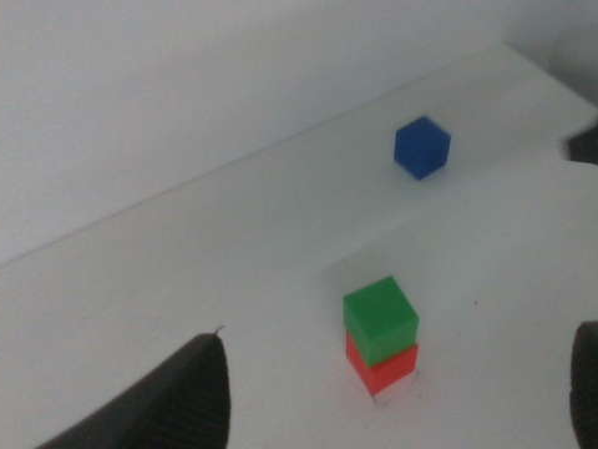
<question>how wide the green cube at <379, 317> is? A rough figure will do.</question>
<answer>6cm</answer>
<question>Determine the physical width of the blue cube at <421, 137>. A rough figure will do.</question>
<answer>7cm</answer>
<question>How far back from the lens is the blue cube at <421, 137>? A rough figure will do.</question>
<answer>72cm</answer>
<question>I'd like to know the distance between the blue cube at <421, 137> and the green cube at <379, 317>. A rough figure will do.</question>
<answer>30cm</answer>
